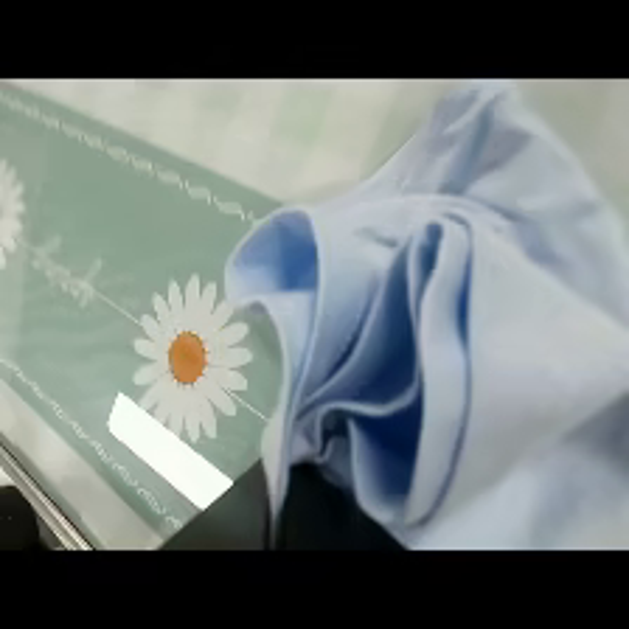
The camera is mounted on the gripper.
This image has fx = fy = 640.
Which one is closer up, the spot at (x=200, y=473) or the spot at (x=313, y=161)?
Answer: The spot at (x=313, y=161).
Please report the distance between the lens and the spot at (x=512, y=155). In centimetres, please.
Answer: Around 32.0 centimetres.
From where the camera is, is the spot at (x=551, y=150) the more distant one compared to the spot at (x=153, y=130)?
Answer: No.
what is distance of the spot at (x=591, y=169) to the camera
In centimetres, please.
Answer: Around 30.7 centimetres.
How far away from the viewer does the spot at (x=169, y=366) sit? In centimetres, please.
Answer: Around 50.6 centimetres.
